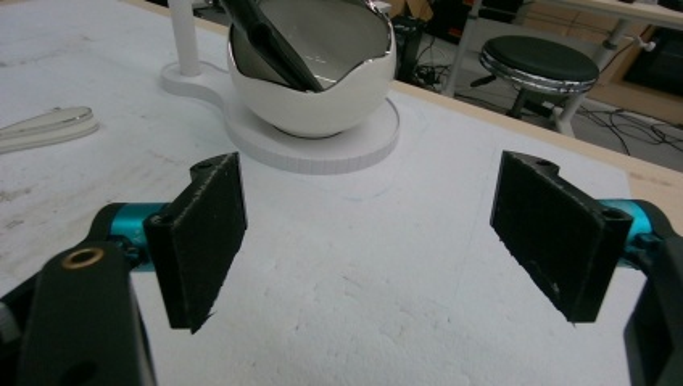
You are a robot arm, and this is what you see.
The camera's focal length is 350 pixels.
### Which is at less depth: the white egg-shaped bowl at <313, 111> or the spot at pixel <218, 354>?
the spot at pixel <218, 354>

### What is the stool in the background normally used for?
It is normally used for sitting on.

### What is the depth value of the spot at pixel <271, 92>?
~24.7 cm

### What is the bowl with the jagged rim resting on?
A flat white base

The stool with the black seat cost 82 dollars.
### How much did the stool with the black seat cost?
The stool cost 82 dollars.

### From the camera, how far is the spot at pixel <632, 245>?
~8.0 cm

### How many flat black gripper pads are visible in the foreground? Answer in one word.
Two

### Depth check: which is nearer the camera, the spot at pixel <419, 126> or the spot at pixel <646, 237>?
the spot at pixel <646, 237>

